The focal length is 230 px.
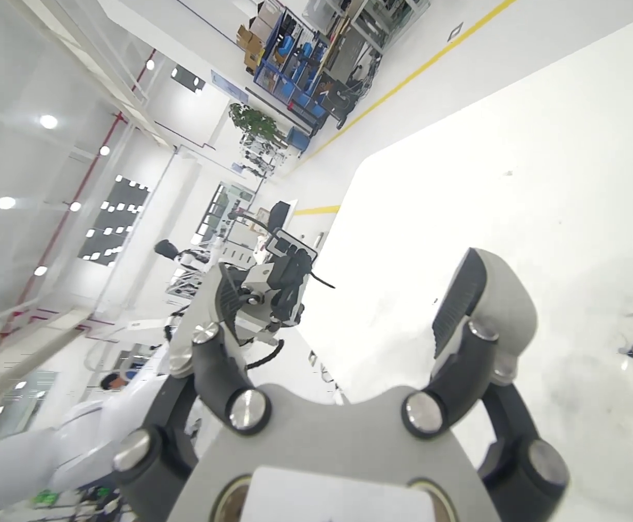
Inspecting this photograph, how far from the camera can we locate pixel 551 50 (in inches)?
38.61

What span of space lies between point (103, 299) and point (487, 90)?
762.5cm

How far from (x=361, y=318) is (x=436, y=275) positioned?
6.95 inches

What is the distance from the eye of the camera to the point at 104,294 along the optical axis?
579.6 centimetres

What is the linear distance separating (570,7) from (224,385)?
204.8 centimetres

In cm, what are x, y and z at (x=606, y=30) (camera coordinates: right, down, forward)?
(123.2, -98.2, 78.9)

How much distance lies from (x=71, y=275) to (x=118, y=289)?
90.6cm

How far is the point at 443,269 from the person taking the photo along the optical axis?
13.08 inches

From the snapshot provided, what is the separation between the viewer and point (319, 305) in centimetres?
62.7

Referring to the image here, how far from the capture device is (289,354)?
2251 mm

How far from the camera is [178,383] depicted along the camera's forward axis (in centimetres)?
8.4

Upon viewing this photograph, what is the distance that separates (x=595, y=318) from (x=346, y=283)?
1.342ft

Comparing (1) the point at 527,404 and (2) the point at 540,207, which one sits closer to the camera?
(1) the point at 527,404

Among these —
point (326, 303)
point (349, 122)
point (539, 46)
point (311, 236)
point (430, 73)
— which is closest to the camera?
point (326, 303)

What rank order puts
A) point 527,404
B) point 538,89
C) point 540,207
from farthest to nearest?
point 538,89 → point 540,207 → point 527,404

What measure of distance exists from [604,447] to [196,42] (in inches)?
216.57

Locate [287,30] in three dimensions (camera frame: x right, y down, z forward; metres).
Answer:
(-0.458, -3.781, 3.622)

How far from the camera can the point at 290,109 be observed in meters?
4.221

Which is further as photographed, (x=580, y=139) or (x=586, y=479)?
(x=580, y=139)

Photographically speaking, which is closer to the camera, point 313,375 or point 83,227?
point 313,375

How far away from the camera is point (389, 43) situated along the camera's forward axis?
3.083 metres

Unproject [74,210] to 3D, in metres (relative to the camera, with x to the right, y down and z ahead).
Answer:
(-5.177, -1.123, 5.462)

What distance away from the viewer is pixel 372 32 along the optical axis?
310.1cm
